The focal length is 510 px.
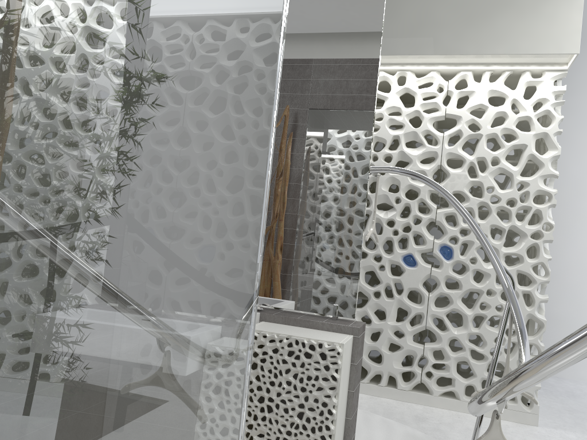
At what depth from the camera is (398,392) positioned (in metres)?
4.72

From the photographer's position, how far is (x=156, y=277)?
0.69 metres

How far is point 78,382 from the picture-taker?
55 cm

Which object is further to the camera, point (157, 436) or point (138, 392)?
point (157, 436)

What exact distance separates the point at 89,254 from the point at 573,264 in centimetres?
696

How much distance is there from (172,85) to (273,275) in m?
2.15

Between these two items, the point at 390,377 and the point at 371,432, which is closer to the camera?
the point at 371,432

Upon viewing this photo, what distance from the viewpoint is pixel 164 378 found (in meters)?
0.73

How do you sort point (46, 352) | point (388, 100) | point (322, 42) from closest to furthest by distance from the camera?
point (46, 352)
point (322, 42)
point (388, 100)

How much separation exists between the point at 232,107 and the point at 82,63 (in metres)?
0.37

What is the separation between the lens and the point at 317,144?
2.75 m

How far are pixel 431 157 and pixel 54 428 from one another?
15.3 ft

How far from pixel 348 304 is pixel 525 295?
2.99 meters

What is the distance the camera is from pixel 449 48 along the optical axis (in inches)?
173

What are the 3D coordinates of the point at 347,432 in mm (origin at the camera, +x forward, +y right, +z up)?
(2486, 262, -1039)

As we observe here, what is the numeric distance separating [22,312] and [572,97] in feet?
24.1

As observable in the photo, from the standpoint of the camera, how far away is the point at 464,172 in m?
4.67

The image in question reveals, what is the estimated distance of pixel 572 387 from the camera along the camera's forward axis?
233 inches

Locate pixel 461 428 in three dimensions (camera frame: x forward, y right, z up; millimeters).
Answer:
(4123, 1360, -1694)

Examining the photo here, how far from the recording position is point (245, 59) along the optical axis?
90 centimetres

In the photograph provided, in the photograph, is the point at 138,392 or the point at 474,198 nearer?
the point at 138,392

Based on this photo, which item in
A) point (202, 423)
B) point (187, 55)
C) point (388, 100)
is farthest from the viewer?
point (388, 100)

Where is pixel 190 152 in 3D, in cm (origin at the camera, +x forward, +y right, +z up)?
(75, -15, 10)
